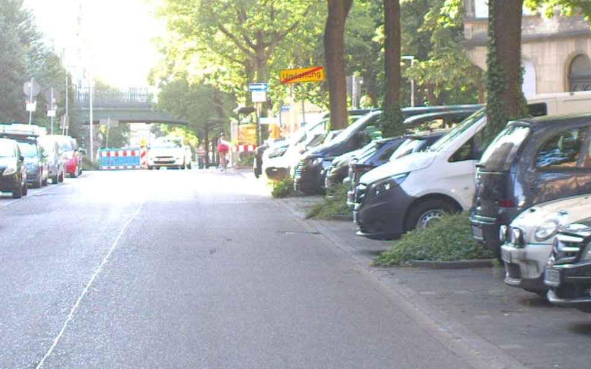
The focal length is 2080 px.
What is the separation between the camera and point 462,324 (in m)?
16.5

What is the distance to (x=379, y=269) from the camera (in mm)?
22855

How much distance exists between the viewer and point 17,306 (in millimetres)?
18132

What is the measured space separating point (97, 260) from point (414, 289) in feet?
17.5

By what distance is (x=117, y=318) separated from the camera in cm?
1689

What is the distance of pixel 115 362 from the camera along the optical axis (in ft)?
45.4

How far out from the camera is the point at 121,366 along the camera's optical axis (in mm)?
13548

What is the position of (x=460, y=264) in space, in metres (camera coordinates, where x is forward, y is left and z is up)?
(22.09, -1.74, -0.84)

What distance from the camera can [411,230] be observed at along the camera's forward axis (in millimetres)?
24926

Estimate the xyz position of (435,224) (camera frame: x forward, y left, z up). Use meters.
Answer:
(24.33, -1.64, -0.46)

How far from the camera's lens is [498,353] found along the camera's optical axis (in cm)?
1442

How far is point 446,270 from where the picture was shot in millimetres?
21936

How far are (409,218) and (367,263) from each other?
42.9 inches

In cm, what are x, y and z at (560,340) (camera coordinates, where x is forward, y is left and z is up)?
(1497, -190, -111)
